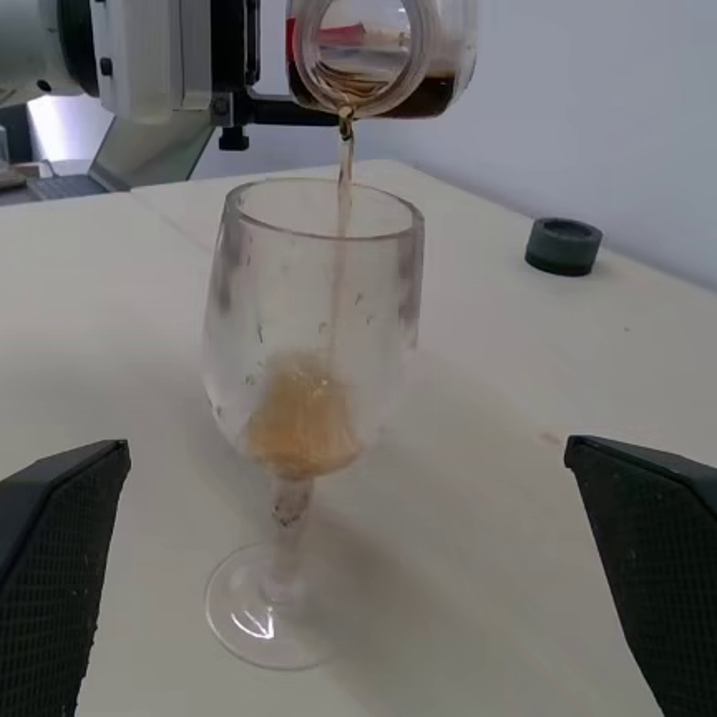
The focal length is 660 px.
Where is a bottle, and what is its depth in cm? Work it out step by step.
Location: (419, 73)
Endpoints: (287, 58), (475, 58)
Apparent size = 475 - 287 = 188 px
Real size ~ 5.9 cm
Distance from the camera = focal length * real size / apparent size = 660 * 5.9 / 188 = 20.7 cm
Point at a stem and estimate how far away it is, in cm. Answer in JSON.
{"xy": [282, 585], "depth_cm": 29.0}
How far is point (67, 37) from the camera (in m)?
0.23
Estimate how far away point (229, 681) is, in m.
0.25
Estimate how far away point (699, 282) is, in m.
0.61
